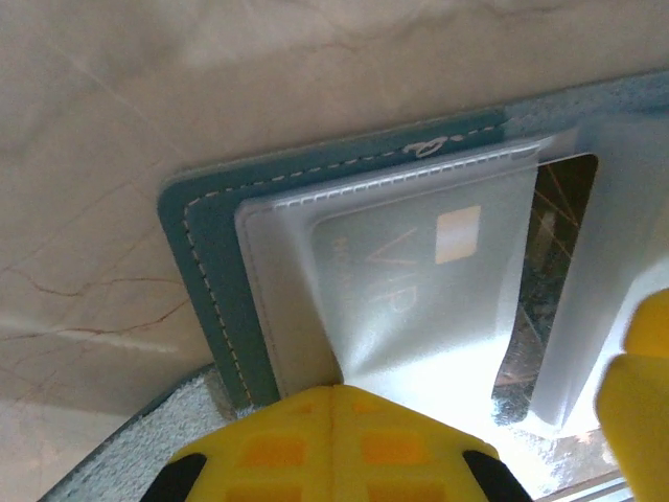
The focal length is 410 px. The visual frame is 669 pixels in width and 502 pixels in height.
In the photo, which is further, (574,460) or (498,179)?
(574,460)

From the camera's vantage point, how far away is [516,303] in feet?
0.29

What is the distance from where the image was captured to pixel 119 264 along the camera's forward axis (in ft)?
0.22

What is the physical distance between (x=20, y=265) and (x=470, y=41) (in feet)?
0.25

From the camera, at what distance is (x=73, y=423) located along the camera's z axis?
0.08 metres

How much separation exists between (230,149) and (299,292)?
2.7cm

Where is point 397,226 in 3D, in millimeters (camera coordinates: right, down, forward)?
(12, -4, 71)

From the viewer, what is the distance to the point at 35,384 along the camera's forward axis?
0.07 metres

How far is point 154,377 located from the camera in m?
0.08

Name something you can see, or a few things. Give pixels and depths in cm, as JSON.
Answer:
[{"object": "whitish card", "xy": [418, 272], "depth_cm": 7.8}, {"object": "dark card", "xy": [544, 282], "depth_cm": 8.8}]

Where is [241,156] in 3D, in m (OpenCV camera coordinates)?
(-0.013, -0.015, 0.063)

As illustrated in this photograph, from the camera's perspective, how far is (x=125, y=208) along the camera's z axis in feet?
0.20

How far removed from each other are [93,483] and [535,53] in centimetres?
12.0

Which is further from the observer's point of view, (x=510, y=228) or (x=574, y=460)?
(x=574, y=460)

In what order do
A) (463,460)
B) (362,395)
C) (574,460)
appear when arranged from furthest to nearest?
(574,460) → (362,395) → (463,460)

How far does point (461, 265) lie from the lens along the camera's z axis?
3.13 inches

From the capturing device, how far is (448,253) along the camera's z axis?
0.08 metres

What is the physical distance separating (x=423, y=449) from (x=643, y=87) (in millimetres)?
76
